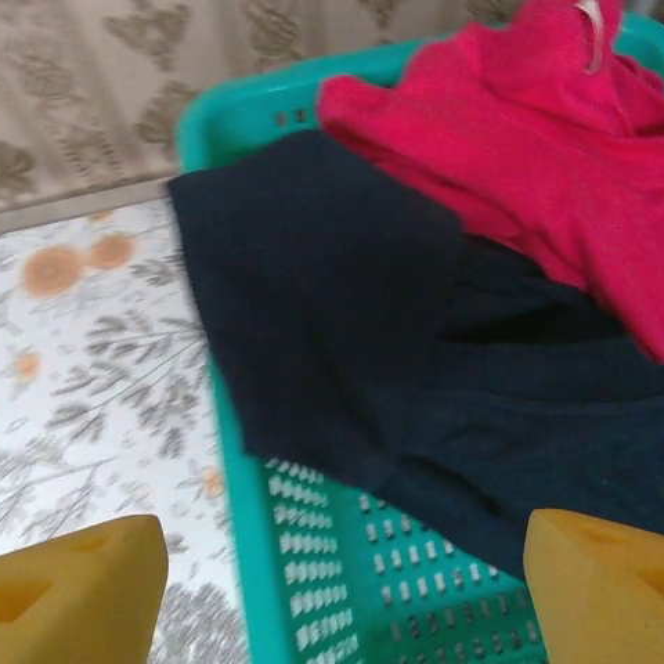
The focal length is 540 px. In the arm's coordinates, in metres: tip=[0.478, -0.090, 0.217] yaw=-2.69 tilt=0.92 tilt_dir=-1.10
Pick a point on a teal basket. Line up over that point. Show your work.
Teal basket: at (349, 581)
Spot straight below the gripper: (357, 588)
Offset right in the image ≈ -0.004 m
Offset up in the image ≈ 0.003 m
Image right, in the arm's axes = (cos(yaw), sin(yaw)) = (cos(-2.69), sin(-2.69)) = (-0.900, -0.436)
Image up, in the arm's axes = (-sin(yaw), cos(yaw)) = (0.436, -0.900)
Move = offset right × image right + offset up × image up = -0.004 × (-0.900, -0.436) + 0.003 × (0.436, -0.900) = (0.005, -0.001) m
Target = tip + move = (0.478, -0.090) + (0.005, -0.001) = (0.483, -0.091) m
Distance to move = √(0.005² + (-0.001)²) = 0.005 m
Lined up before moving (within 0.02 m)? 0.005 < 0.02, so yes
